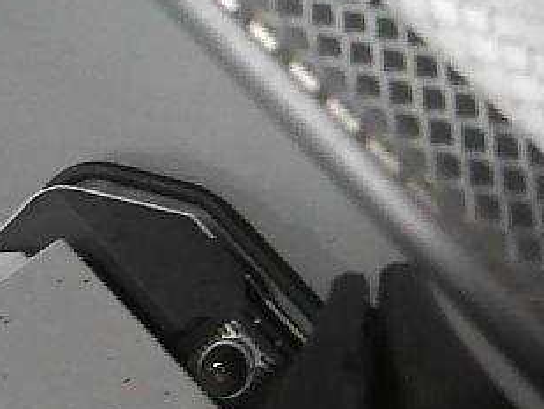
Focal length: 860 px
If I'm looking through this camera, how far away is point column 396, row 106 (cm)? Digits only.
15.5
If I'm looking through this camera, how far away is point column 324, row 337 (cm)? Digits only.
9.8
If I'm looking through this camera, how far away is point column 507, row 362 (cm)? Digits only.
15.5
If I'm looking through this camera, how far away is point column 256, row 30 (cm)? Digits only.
15.6
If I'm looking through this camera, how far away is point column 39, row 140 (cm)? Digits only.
96.3
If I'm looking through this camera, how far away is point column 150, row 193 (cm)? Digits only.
89.2
